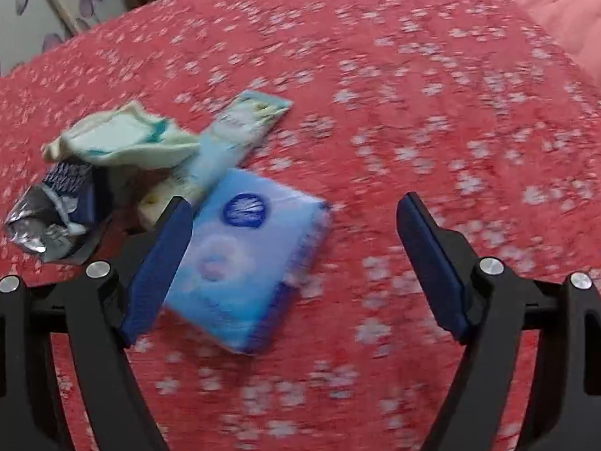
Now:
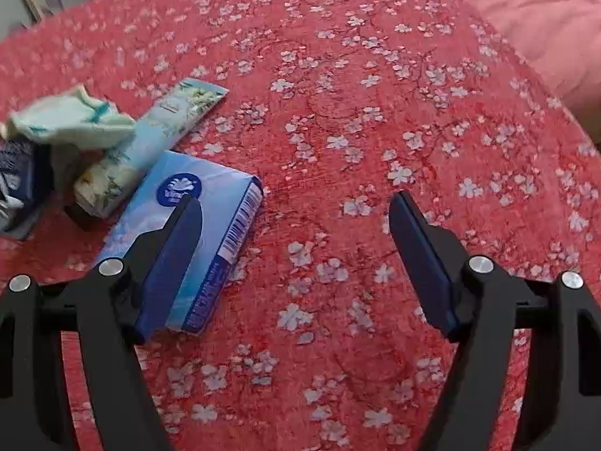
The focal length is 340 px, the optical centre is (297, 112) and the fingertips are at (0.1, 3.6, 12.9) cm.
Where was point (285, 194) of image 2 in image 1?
[358, 208]
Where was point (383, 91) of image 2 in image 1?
[446, 99]
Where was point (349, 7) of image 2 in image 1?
[401, 13]
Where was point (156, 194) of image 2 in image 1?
[220, 215]
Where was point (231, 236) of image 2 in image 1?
[295, 260]
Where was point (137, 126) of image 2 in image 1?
[201, 143]
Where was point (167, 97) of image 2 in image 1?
[227, 111]
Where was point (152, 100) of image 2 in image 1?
[211, 114]
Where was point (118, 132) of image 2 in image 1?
[182, 150]
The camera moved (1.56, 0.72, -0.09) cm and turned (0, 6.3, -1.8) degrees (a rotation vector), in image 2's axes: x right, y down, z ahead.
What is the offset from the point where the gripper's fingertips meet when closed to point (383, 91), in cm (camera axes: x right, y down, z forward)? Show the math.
In image 1: (446, 99)
Lens distortion: too large to triangulate
Depth ≈ 19.1 cm
Right of the camera = (x − centre x) × depth / focal length = (383 − 297) × 19.1 / 340 = 4.8 cm
Down from the camera = (y − centre y) × depth / focal length = (91 − 112) × 19.1 / 340 = -1.2 cm
From the fingertips = (right, down, depth) − fingertips = (4.8, -1.2, 19.1) − (0.1, 3.6, 12.9) = (4.7, -4.8, 6.2) cm
Between the fingers? no
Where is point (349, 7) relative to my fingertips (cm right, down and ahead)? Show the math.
In image 1: (401, 13)
Lens distortion: too large to triangulate
Depth ≈ 25.7 cm
Right of the camera ≈ 4.0 cm
Down from the camera ≈ -8.2 cm
From the fingertips = (right, down, depth) − fingertips = (4.0, -8.2, 25.7) − (0.1, 3.6, 12.9) = (3.9, -11.8, 12.8) cm
Between the fingers? no
